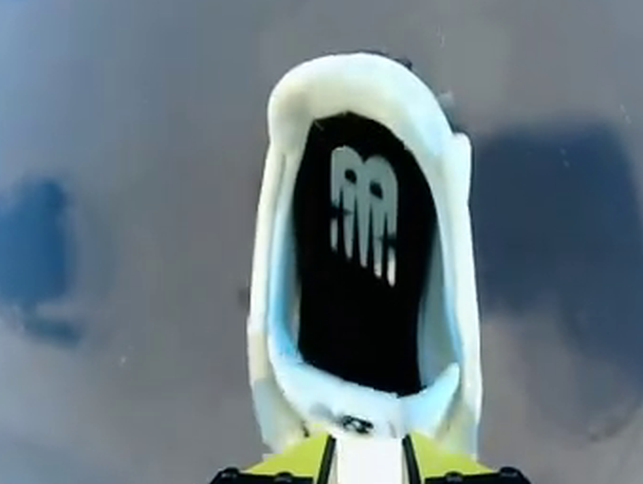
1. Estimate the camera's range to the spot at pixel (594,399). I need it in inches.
7.5 inches.
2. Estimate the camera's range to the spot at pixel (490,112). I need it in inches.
7.7 inches.
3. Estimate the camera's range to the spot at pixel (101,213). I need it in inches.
9.8 inches.
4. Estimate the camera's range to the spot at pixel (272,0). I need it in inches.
8.4 inches.
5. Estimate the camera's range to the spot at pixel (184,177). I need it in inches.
9.2 inches.
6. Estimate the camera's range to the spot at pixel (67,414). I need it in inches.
11.0 inches.
